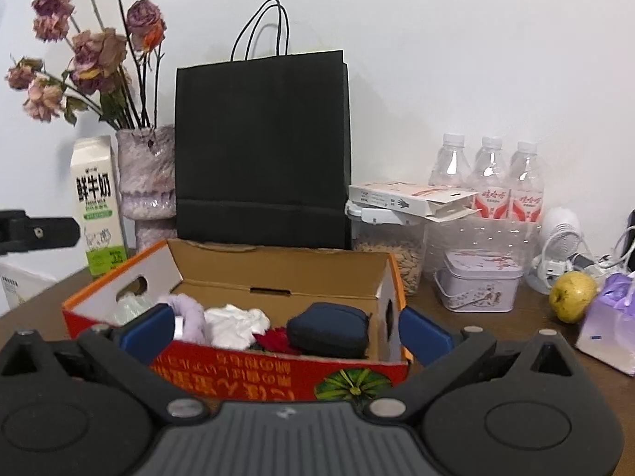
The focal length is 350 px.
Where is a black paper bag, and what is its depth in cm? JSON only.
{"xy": [264, 151], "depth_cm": 44.1}
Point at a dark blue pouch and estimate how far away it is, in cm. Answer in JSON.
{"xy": [328, 330], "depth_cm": 27.6}
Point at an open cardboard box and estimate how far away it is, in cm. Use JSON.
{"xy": [282, 262], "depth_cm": 45.9}
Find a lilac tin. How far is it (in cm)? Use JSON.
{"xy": [478, 281], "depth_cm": 38.3}
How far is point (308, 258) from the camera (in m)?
0.449
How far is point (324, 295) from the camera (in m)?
0.458
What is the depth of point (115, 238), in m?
0.522
